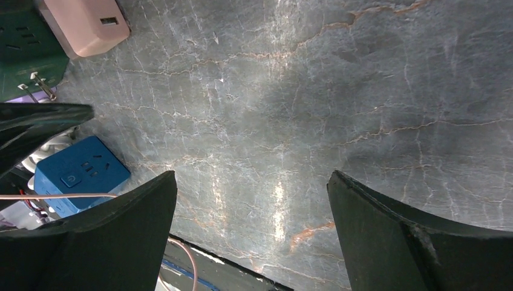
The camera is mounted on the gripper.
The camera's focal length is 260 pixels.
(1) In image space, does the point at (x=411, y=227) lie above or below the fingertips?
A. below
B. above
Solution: A
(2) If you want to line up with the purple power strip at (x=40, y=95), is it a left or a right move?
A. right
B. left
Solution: B
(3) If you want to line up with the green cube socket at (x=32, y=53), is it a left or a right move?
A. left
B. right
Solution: A
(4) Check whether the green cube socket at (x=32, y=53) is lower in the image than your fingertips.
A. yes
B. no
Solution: B
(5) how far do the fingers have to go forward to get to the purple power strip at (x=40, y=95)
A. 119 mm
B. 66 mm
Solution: A
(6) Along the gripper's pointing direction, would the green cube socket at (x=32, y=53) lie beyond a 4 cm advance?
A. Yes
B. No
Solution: A
